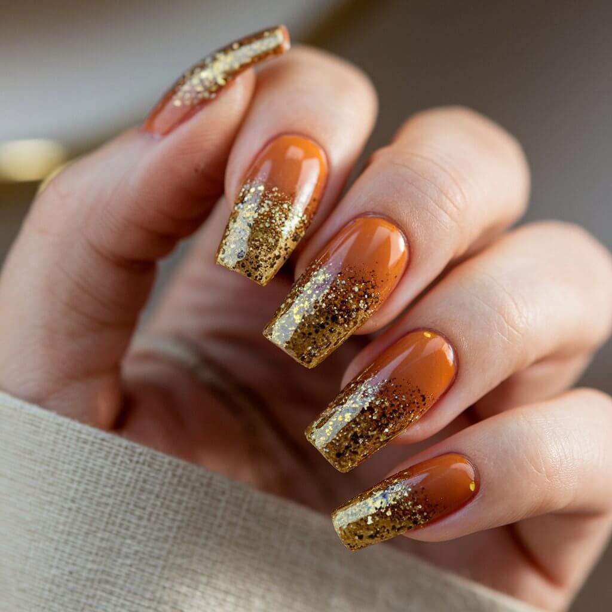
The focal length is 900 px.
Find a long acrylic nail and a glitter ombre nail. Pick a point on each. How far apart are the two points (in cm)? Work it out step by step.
Long acrylic nail: pixel (384, 400), depth ~ 13.5 cm
Glitter ombre nail: pixel (339, 290), depth ~ 13.4 cm
Gap in the image plane ~ 1.8 cm
Depth gap = 13.5 - 13.4 = 0.1 cm
Straight-line distance = sqrt(gap in the image plane**2 + depth gap**2) = sqrt(1.8**2 + 0.1**2) = 1.8 cm
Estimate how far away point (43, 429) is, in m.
0.154
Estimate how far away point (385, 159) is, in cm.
14.5
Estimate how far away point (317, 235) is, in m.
0.140
